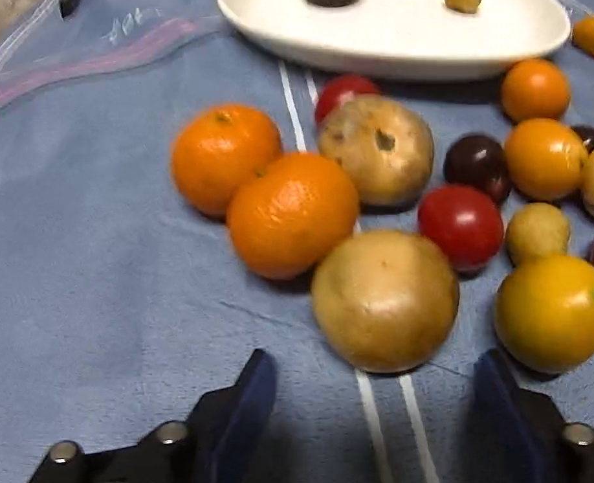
Question: Need to know if pixel [499, 200] is further from the camera than pixel [140, 417]. True or false?
Answer: true

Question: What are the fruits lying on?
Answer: a blue cloth

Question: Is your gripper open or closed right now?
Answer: My gripper is open.

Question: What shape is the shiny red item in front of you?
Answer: It is round, like a small ball.

